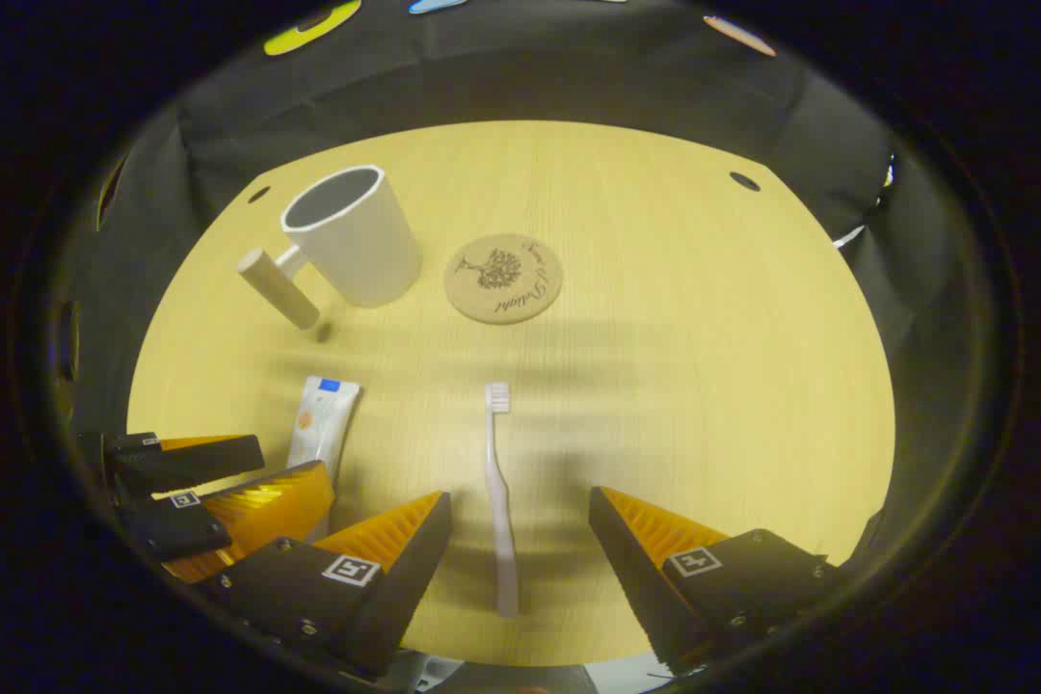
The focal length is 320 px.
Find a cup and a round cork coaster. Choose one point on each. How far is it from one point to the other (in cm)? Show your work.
Cup: at (342, 220), depth ≈ 15.0 cm
Round cork coaster: at (504, 271), depth ≈ 25.3 cm
Gap in the image plane ≈ 9.7 cm
Depth gap = 25.3 - 15.0 = 10.3 cm
Distance = √(gap in the image plane² + depth gap²) = √(9.7² + 10.3²) = 14.1 cm
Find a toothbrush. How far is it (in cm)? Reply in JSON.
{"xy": [496, 388], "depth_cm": 22.0}
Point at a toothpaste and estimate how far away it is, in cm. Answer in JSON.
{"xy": [329, 396], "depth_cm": 21.0}
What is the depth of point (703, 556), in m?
0.067
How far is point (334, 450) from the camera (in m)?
0.201
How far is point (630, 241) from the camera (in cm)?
27.4
